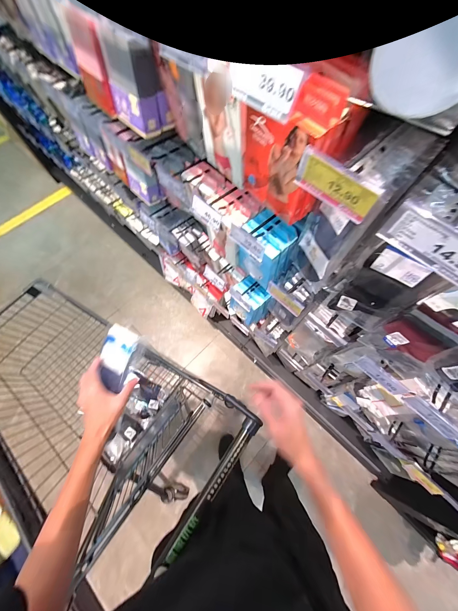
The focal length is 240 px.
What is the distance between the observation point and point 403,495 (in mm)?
965

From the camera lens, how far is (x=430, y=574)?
1067 mm

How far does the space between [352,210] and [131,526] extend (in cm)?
155.9

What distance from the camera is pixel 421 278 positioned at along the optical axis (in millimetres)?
335

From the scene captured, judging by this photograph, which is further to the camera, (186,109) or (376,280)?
(186,109)

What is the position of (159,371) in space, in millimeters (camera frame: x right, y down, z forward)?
(-291, 279, 991)

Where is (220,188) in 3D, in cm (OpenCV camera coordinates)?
(-2.2, -31.8, 64.0)

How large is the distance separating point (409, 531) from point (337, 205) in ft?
5.431

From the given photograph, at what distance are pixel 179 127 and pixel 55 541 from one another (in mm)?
795

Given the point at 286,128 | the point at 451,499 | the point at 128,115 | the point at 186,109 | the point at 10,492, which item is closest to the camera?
the point at 286,128

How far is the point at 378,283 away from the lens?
385 mm

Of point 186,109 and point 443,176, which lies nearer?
point 443,176

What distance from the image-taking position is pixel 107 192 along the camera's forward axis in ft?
4.895

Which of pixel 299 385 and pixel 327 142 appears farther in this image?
pixel 299 385

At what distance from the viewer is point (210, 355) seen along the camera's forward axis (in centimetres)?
143.3

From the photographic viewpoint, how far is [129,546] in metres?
1.082

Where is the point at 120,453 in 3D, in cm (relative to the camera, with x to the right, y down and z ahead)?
(-40.6, 55.6, 88.2)

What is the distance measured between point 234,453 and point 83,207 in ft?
7.111

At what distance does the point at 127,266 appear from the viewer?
168.3cm

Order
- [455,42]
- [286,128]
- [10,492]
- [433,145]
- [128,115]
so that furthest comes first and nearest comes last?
1. [10,492]
2. [128,115]
3. [433,145]
4. [286,128]
5. [455,42]

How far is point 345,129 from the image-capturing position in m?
0.338

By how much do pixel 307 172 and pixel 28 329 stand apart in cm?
104.7

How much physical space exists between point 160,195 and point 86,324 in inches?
24.94
